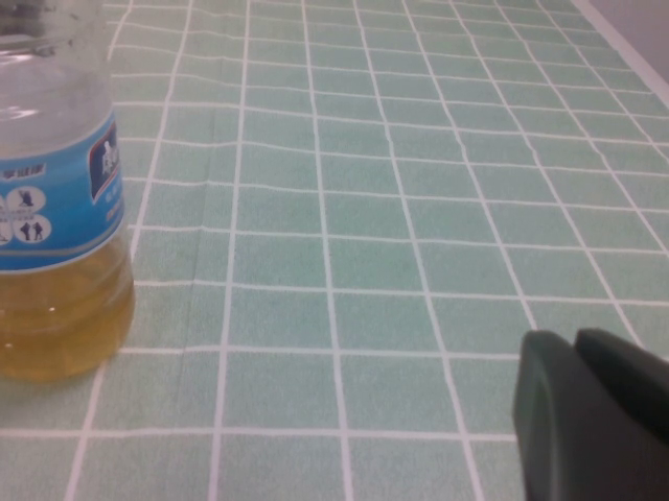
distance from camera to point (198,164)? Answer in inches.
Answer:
Depth: 16.6 in.
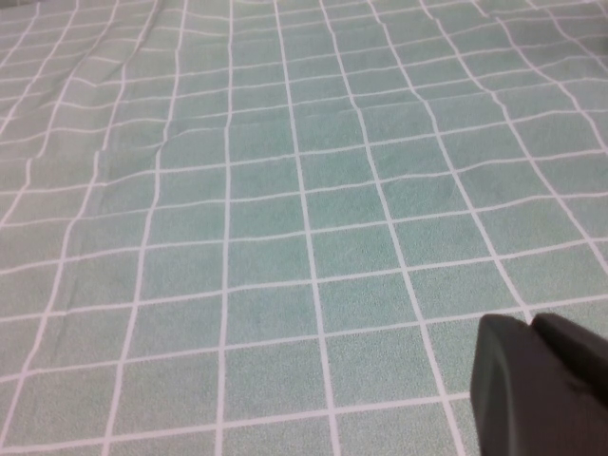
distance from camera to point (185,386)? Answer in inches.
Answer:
Depth: 10.2 in.
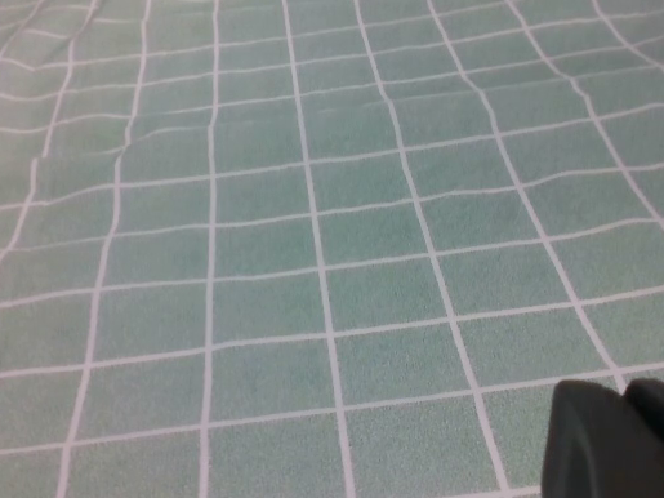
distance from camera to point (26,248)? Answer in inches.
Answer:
Depth: 14.1 in.
